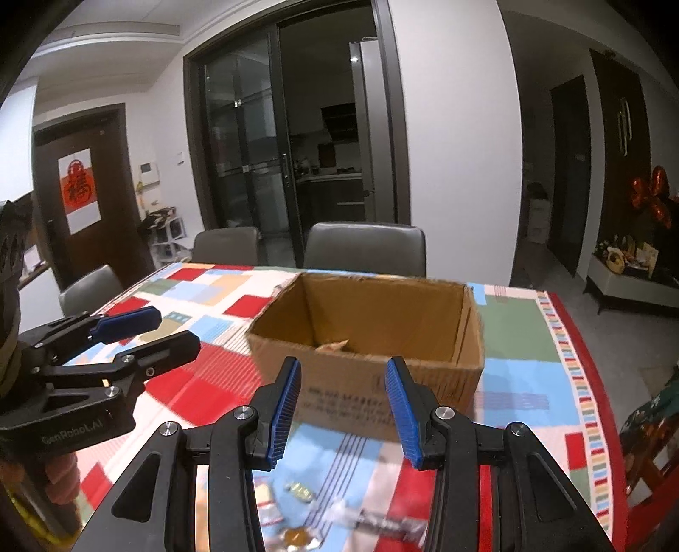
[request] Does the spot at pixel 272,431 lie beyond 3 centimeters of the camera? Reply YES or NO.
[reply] YES
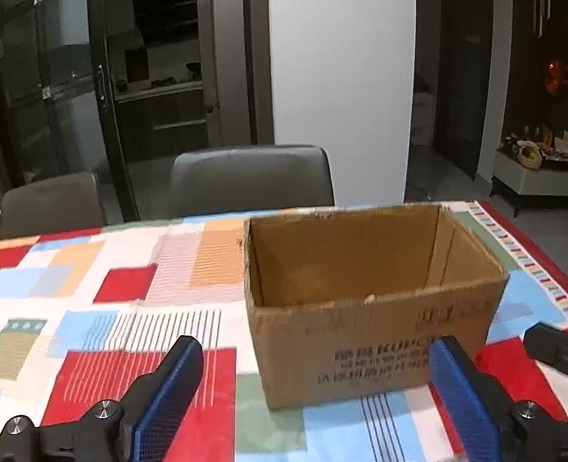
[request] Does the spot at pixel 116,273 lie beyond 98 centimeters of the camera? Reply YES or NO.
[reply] NO
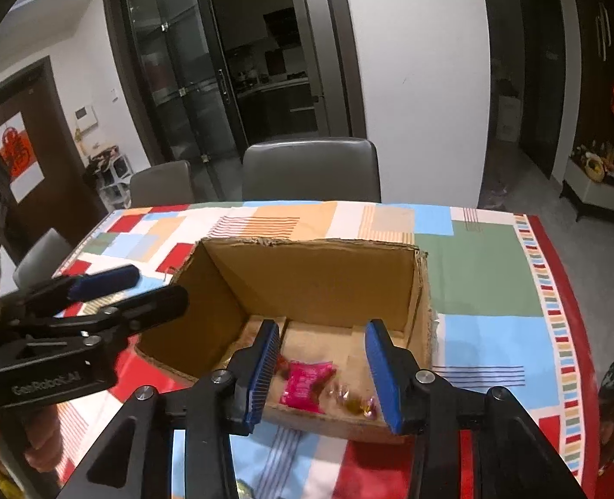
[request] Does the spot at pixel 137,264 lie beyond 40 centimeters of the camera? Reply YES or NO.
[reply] YES
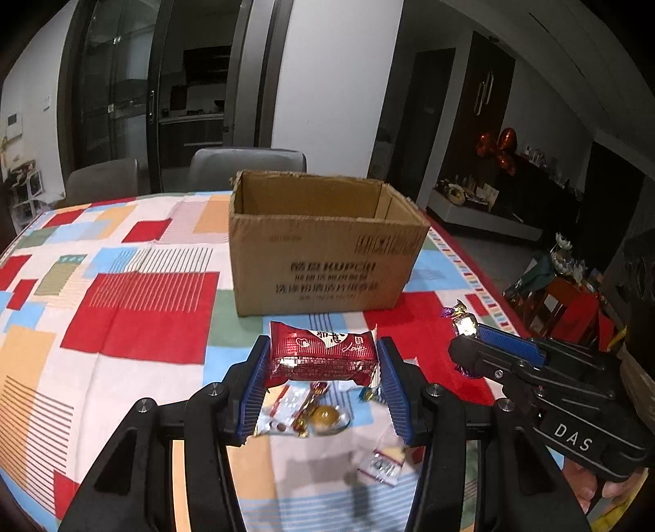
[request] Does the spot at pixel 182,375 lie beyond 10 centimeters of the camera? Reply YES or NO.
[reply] YES
